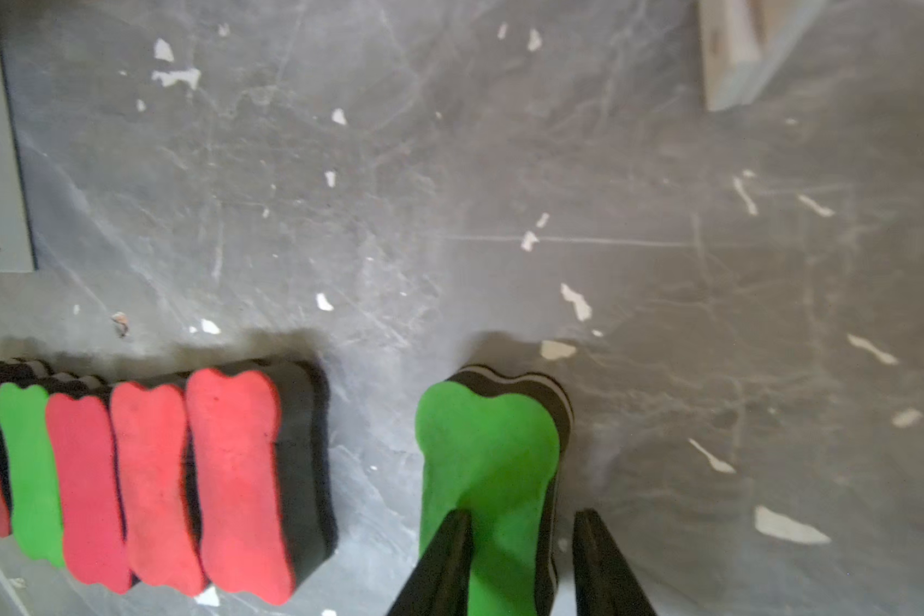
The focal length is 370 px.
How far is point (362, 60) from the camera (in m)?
0.114
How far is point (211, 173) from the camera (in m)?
0.134
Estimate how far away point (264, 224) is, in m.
0.130
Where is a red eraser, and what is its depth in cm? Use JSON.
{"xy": [150, 428], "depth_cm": 12.6}
